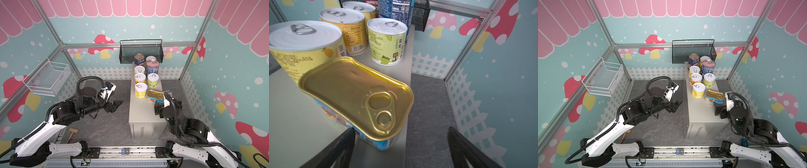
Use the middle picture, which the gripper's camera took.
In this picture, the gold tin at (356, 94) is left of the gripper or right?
left
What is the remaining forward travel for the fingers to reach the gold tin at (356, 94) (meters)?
0.010
